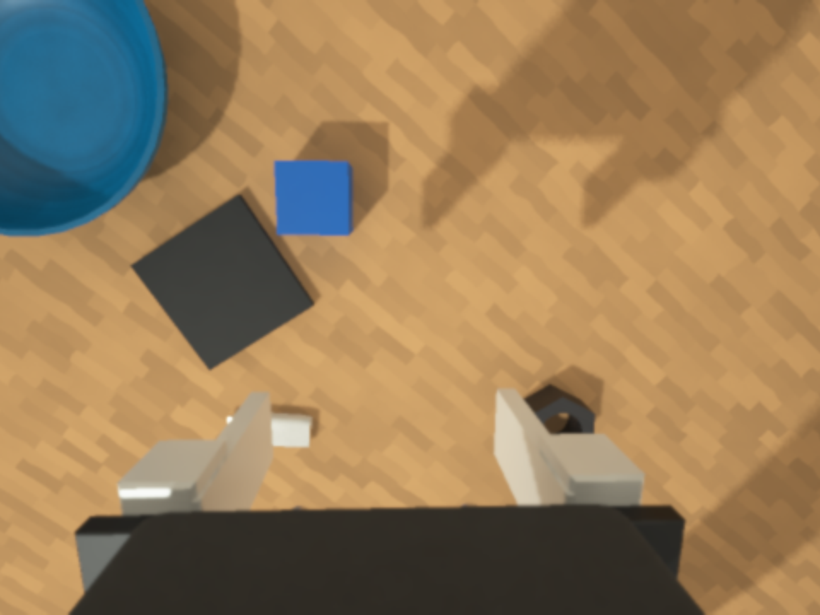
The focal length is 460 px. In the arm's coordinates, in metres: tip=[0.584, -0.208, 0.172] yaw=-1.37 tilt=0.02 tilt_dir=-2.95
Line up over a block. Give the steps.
Block: at (313, 197)
Going straight down, the gripper lands at: (383, 333)
Gap right in the picture ≈ -0.032 m
Gap up in the picture ≈ 0.077 m
Picture right, in the arm's axes = (cos(yaw), sin(yaw)) = (cos(-1.37), sin(-1.37)) = (0.199, -0.980)
Picture up, in the arm's axes = (-sin(yaw), cos(yaw)) = (0.980, 0.199)
Move = gap right * picture right + gap up * picture up = -0.032 * (0.199, -0.980) + 0.077 * (0.980, 0.199) = (0.069, 0.047) m
New position = tip + move = (0.584, -0.208) + (0.069, 0.047) = (0.653, -0.161) m
Distance to move = sqrt(0.069^2 + 0.047^2) = 0.083 m
Lined up already (within 0.02 m)? 0.083 >= 0.02, so no
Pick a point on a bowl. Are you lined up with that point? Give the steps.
Bowl: at (9, 105)
Going straight down, the gripper lands at: (383, 333)
Gap right in the picture ≈ -0.190 m
Gap up in the picture ≈ 0.124 m
Picture right, in the arm's axes = (cos(yaw), sin(yaw)) = (cos(-1.37), sin(-1.37)) = (0.199, -0.980)
Picture up, in the arm's axes = (-sin(yaw), cos(yaw)) = (0.980, 0.199)
Move = gap right * picture right + gap up * picture up = -0.190 * (0.199, -0.980) + 0.124 * (0.980, 0.199) = (0.084, 0.211) m
New position = tip + move = (0.584, -0.208) + (0.084, 0.211) = (0.668, 0.003) m
Distance to move = sqrt(0.084^2 + 0.211^2) = 0.227 m
Lined up (within 0.02 m)? 0.227 >= 0.02, so no
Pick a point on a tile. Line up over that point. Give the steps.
Tile: at (222, 282)
Going straight down, the gripper lands at: (383, 333)
Gap right in the picture ≈ -0.088 m
Gap up in the picture ≈ 0.032 m
Picture right, in the arm's axes = (cos(yaw), sin(yaw)) = (cos(-1.37), sin(-1.37)) = (0.199, -0.980)
Picture up, in the arm's axes = (-sin(yaw), cos(yaw)) = (0.980, 0.199)
Move = gap right * picture right + gap up * picture up = -0.088 * (0.199, -0.980) + 0.032 * (0.980, 0.199) = (0.014, 0.093) m
New position = tip + move = (0.584, -0.208) + (0.014, 0.093) = (0.598, -0.115) m
Distance to move = sqrt(0.014^2 + 0.093^2) = 0.094 m
Lined up already (within 0.02 m)? 0.094 >= 0.02, so no
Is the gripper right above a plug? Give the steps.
Plug: at (291, 429)
Going straight down, the gripper lands at: (383, 333)
Gap right in the picture ≈ -0.055 m
Gap up in the picture ≈ -0.055 m
Picture right, in the arm's axes = (cos(yaw), sin(yaw)) = (cos(-1.37), sin(-1.37)) = (0.199, -0.980)
Picture up, in the arm's axes = (-sin(yaw), cos(yaw)) = (0.980, 0.199)
Move = gap right * picture right + gap up * picture up = -0.055 * (0.199, -0.980) + (-0.055) * (0.980, 0.199) = (-0.065, 0.043) m
New position = tip + move = (0.584, -0.208) + (-0.065, 0.043) = (0.519, -0.165) m
Distance to move = sqrt((-0.065)^2 + 0.043^2) = 0.078 m
Lined up (within 0.02 m)? 0.078 >= 0.02, so no
